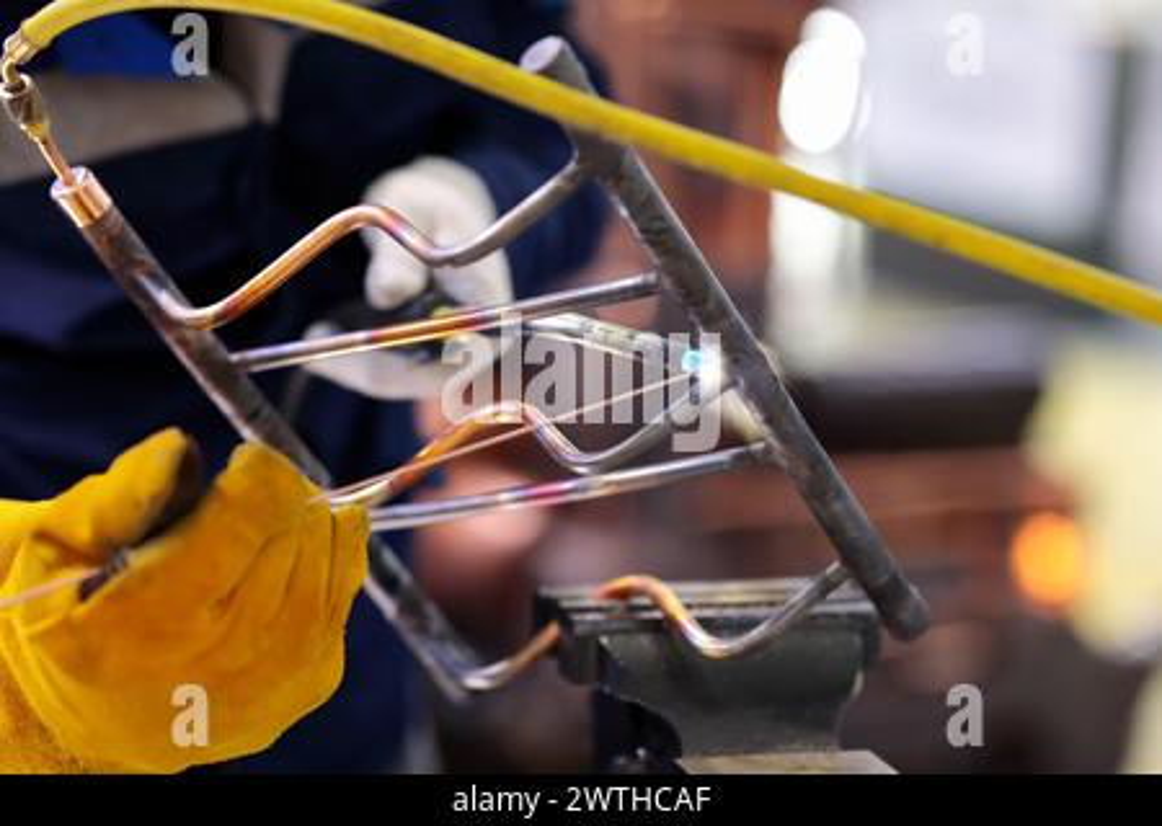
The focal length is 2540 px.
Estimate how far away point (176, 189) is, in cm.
147.5
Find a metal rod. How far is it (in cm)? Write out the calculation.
Location: (739, 360)
Endpoints: (543, 40), (915, 633)
Apparent size = √((915 - 543)² + (633 - 40)²) = 700 px
Physical size ≈ 31.2 cm
Depth = focal length · physical size / apparent size = 2540 · 31.2 / 700 = 113.2 cm
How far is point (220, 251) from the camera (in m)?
1.425
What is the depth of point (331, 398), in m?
1.475
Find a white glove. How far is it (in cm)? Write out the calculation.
Location: (409, 277)
Endpoints: (375, 396), (460, 163)
Apparent size = √((460 - 375)² + (396 - 163)²) = 248 px
Physical size ≈ 13.5 cm
Depth = focal length · physical size / apparent size = 2540 · 13.5 / 248 = 138.3 cm
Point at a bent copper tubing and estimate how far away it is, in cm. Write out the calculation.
Location: (373, 223)
Endpoints: (161, 305), (584, 176)
Apparent size = √((584 - 161)² + (305 - 176)²) = 442 px
Physical size ≈ 20.0 cm
Depth = focal length · physical size / apparent size = 2540 · 20.0 / 442 = 114.9 cm
